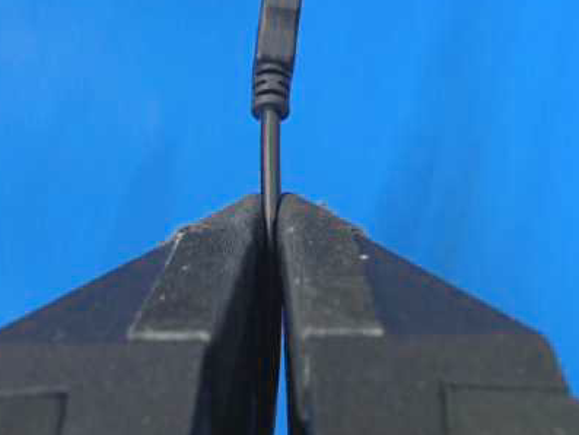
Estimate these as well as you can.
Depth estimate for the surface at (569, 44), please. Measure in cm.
25.4 cm.
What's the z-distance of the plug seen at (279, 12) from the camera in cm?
16.6 cm.
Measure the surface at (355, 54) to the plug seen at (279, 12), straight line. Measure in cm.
8.6 cm.
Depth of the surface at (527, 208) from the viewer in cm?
23.2 cm.
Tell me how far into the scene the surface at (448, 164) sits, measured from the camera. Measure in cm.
23.6 cm.
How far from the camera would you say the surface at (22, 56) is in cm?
24.4 cm.
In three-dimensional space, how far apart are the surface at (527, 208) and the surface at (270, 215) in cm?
9.9 cm.
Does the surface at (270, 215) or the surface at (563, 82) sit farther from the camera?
The surface at (563, 82).
